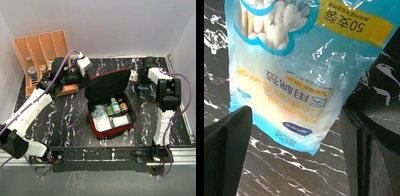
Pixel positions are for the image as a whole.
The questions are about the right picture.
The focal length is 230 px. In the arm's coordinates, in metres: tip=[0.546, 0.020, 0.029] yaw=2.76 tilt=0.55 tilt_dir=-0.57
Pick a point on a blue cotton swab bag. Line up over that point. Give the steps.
Blue cotton swab bag: at (302, 41)
Going straight down, the gripper lands at: (296, 110)
Error right in the image ≈ 0.006 m
Error up in the image ≈ 0.055 m
Image right, in the arm's axes = (cos(yaw), sin(yaw)) = (cos(2.76), sin(2.76)) = (-0.928, 0.372)
Image up, in the arm's axes = (-sin(yaw), cos(yaw)) = (-0.372, -0.928)
Move = error right * image right + error up * image up = 0.006 * (-0.928, 0.372) + 0.055 * (-0.372, -0.928) = (-0.026, -0.049) m
Goal = tip + move = (0.546, 0.020) + (-0.026, -0.049) = (0.520, -0.029) m
Length of the move = sqrt((-0.026)^2 + (-0.049)^2) = 0.055 m
Lined up to begin with (within 0.02 m)? 0.055 >= 0.02, so no
